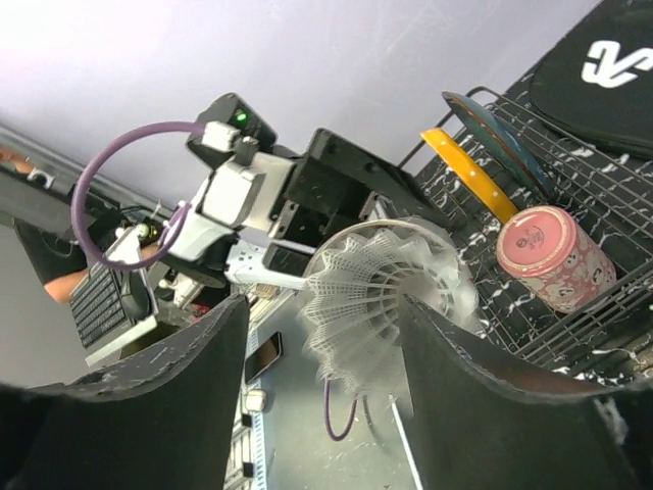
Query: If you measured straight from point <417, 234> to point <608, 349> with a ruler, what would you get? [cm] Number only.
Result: 43.7
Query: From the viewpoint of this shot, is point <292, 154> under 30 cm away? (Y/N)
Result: N
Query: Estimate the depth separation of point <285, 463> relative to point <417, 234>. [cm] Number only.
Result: 61.6
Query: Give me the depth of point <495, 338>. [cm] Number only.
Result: 56.0
